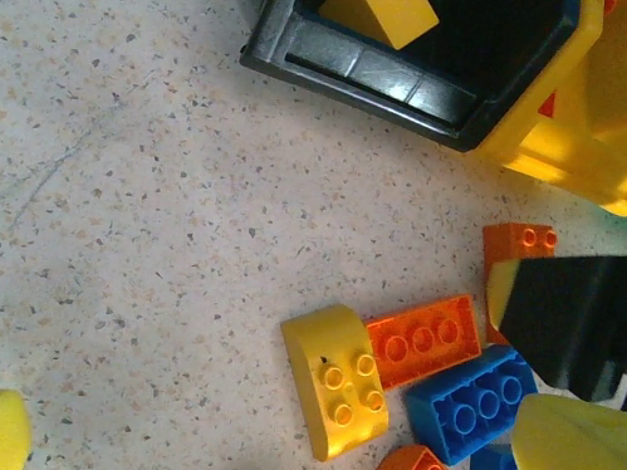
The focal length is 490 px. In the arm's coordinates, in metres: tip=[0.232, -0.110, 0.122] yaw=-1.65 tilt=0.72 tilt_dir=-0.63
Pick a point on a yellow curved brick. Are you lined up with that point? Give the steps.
Yellow curved brick: pixel (342, 378)
Going straight down, the gripper lands at: (153, 355)
Offset right in the picture ≈ 0.073 m
Offset up in the picture ≈ -0.010 m
Picture right, in the arm's axes = (cos(yaw), sin(yaw)) = (cos(-1.65), sin(-1.65)) = (-0.079, -0.997)
Picture up, in the arm's axes = (-sin(yaw), cos(yaw)) = (0.997, -0.079)
Move = offset right × picture right + offset up × picture up = 0.073 × (-0.079, -0.997) + (-0.010) × (0.997, -0.079) = (-0.016, -0.072) m
Target = tip + move = (0.232, -0.110) + (-0.016, -0.072) = (0.216, -0.182) m
Distance to move = √((-0.016)² + (-0.072)²) = 0.074 m
Lined up (within 0.02 m)? 0.074 ≥ 0.02, so no
